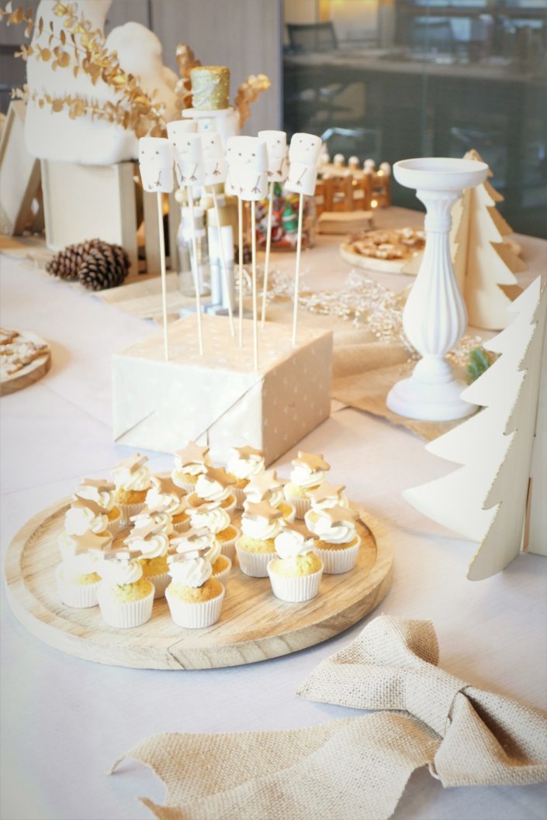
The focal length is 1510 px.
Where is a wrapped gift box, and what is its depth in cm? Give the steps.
Pixel: (223, 389)
Opposite edges: (114, 397), (330, 380)
Size in pixels = √((330 - 114)² + (397 - 380)²) = 217 px
True size ≈ 20.4 cm
Distance from the camera = focal length × true size / size in pixels = 1510 × 20.4 / 217 = 142.0 cm
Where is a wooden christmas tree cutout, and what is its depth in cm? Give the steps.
Pixel: (484, 255)
Opposite edges: (472, 150), (493, 329)
Size in pixels = √((493 - 472)² + (329 - 150)²) = 180 px
True size ≈ 21.4 cm
Distance from the camera = focal length × true size / size in pixels = 1510 × 21.4 / 180 = 179.5 cm
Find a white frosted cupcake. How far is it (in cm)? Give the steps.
Pixel: (295, 566)
Opposite edges: (293, 524), (296, 602)
Size in pixels = √((296 - 293)² + (602 - 524)²) = 78 px
True size ≈ 6.0 cm
Distance from the camera = focal length × true size / size in pixels = 1510 × 6.0 / 78 = 116.2 cm
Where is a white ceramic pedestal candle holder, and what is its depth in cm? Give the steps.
Pixel: (434, 293)
Opposite edges: (429, 418), (438, 157)
Size in pixels = √((438 - 429)² + (418 - 157)²) = 261 px
True size ≈ 26.5 cm
Distance from the camera = focal length × true size / size in pixels = 1510 × 26.5 / 261 = 153.3 cm
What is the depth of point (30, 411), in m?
1.582
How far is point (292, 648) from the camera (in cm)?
113.9
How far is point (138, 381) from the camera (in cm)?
142.6
